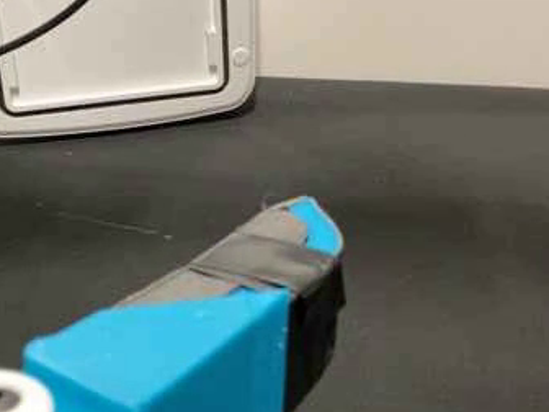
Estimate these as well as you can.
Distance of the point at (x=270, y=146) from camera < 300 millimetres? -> nope
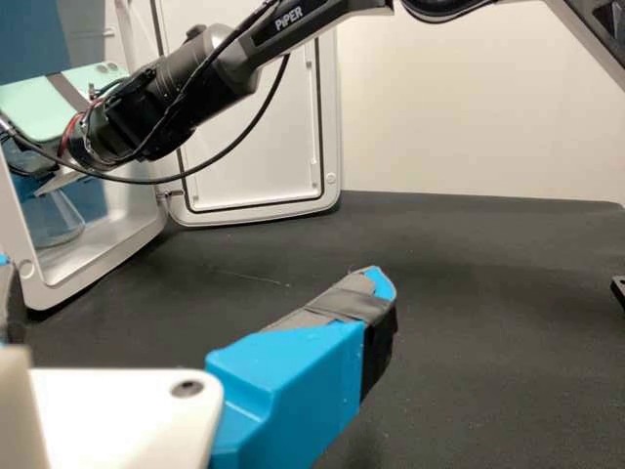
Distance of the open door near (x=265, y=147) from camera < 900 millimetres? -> yep
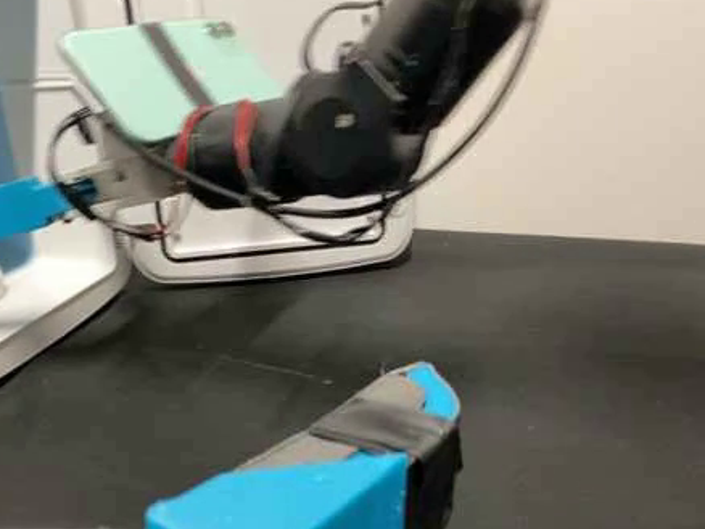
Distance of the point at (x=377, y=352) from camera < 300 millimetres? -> nope
